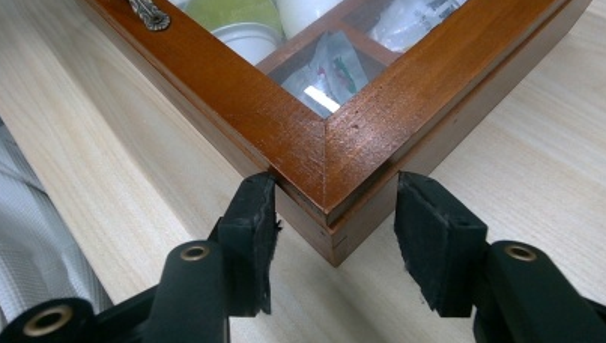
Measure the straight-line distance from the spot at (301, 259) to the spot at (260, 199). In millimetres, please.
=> 71 millimetres
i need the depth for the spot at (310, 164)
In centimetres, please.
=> 8.8 centimetres
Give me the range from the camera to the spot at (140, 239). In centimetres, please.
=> 15.6 centimetres
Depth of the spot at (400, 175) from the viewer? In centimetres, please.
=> 9.2 centimetres
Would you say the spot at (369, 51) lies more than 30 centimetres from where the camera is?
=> no
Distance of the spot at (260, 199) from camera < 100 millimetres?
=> yes
